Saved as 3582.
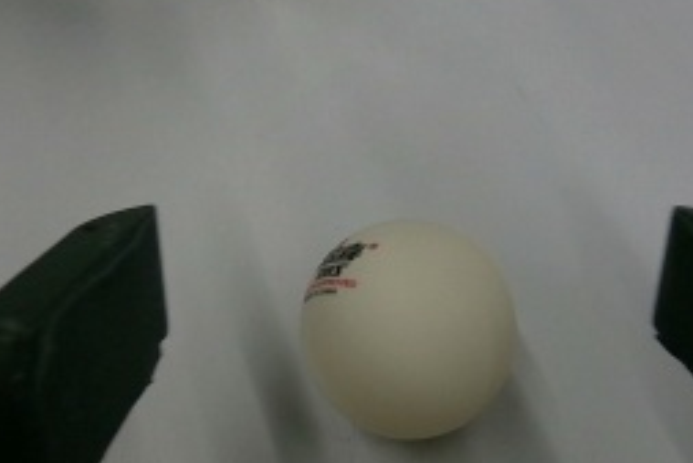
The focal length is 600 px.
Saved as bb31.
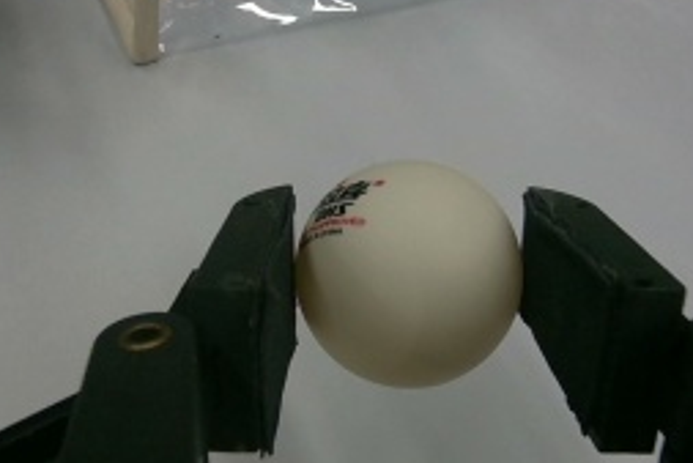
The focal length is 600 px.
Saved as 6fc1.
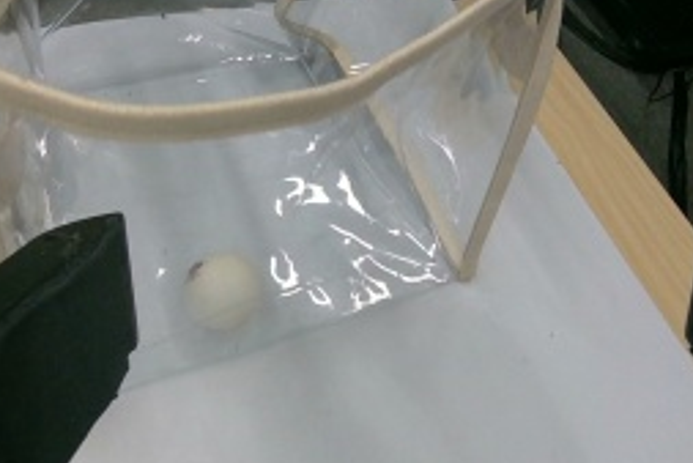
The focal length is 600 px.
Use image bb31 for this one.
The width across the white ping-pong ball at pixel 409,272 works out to 3.2 cm.
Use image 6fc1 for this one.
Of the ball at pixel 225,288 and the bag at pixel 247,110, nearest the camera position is the bag.
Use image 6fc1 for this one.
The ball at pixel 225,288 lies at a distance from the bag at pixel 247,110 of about 18.3 cm.
